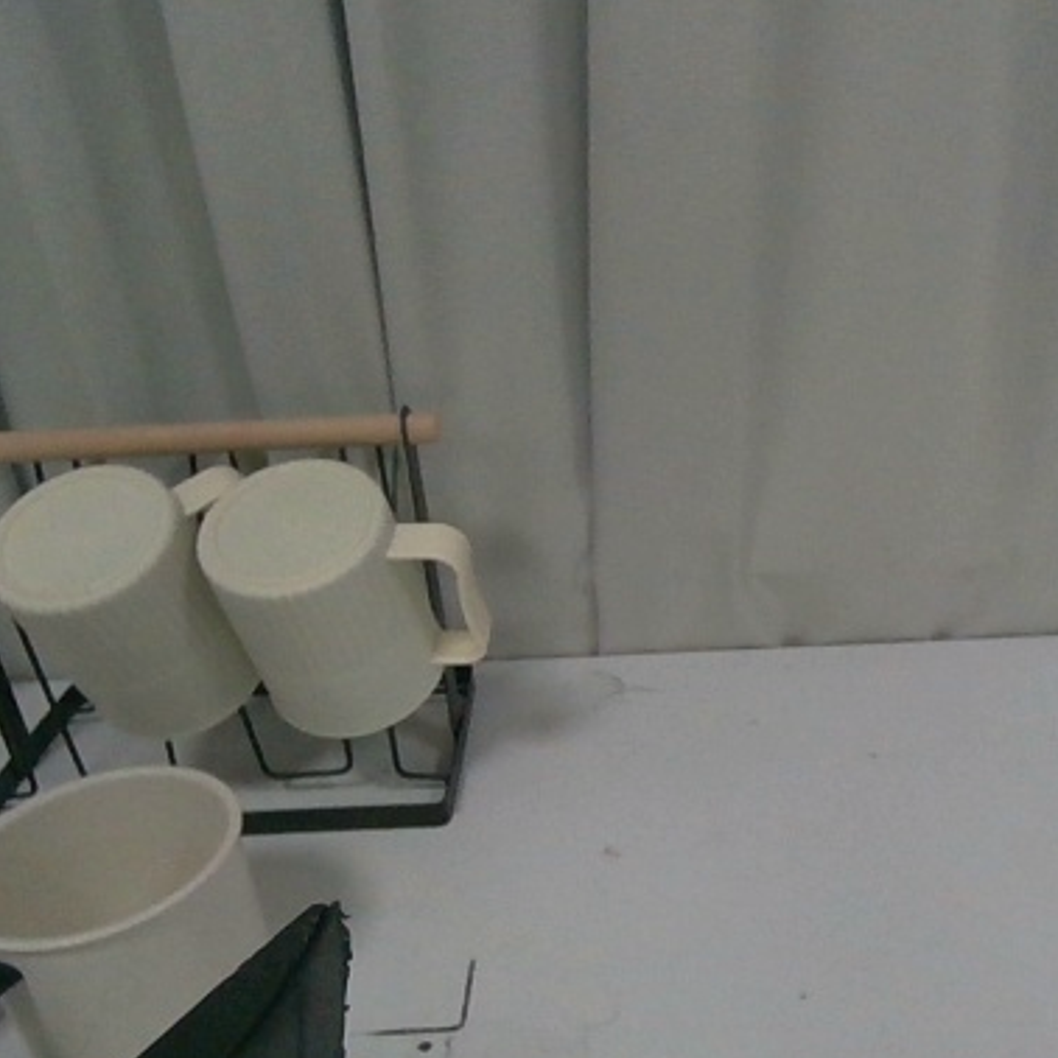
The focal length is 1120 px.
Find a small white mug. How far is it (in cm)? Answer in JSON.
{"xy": [90, 563], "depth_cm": 42.3}
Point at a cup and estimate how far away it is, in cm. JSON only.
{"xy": [102, 897], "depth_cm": 42.4}
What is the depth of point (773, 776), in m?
0.556
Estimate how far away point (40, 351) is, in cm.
52.2
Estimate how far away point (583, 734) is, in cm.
59.1
